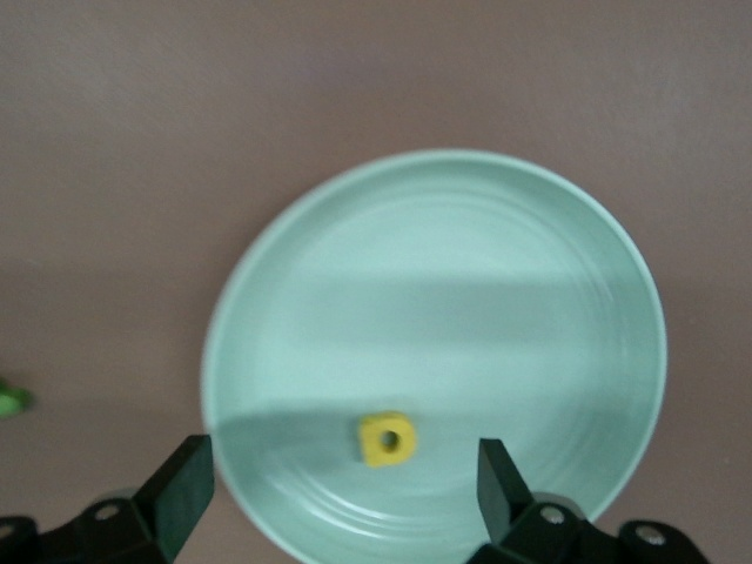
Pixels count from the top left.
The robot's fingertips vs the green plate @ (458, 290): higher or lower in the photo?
Lower.
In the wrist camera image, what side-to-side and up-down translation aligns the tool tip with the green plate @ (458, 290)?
1.9 inches to the right / 2.0 inches up.
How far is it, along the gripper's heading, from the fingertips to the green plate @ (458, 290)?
1.9 inches.
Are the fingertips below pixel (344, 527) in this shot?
No.
